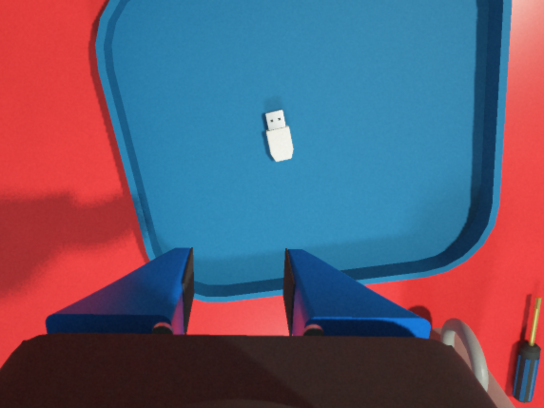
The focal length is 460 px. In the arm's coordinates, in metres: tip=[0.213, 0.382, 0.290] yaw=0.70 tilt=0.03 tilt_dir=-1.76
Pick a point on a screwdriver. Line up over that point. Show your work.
Screwdriver: at (528, 362)
Going straight down, the gripper lands at: (246, 144)
Error right in the image ≈ 0.239 m
Error up in the image ≈ -0.175 m
Image right, in the arm's axes = (cos(yaw), sin(yaw)) = (cos(0.70), sin(0.70)) = (0.765, 0.644)
Image up, in the arm's axes = (-sin(yaw), cos(yaw)) = (-0.644, 0.765)
Move = error right * image right + error up * image up = 0.239 * (0.765, 0.644) + (-0.175) * (-0.644, 0.765) = (0.296, 0.020) m
Goal = tip + move = (0.213, 0.382) + (0.296, 0.020) = (0.509, 0.402) m
Distance to move = sqrt(0.296^2 + 0.020^2) = 0.297 m
Lined up before moving (within 0.02 m)? 0.297 >= 0.02, so no
